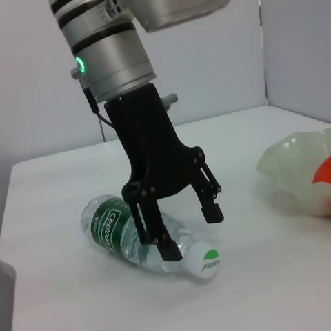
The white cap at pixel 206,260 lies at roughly 38 cm from the camera.
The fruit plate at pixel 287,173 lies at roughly 54 cm from the camera.
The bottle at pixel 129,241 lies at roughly 43 cm from the camera.
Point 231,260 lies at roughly 43 cm from the camera.
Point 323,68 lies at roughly 79 cm from the camera.
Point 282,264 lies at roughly 41 cm from the camera.
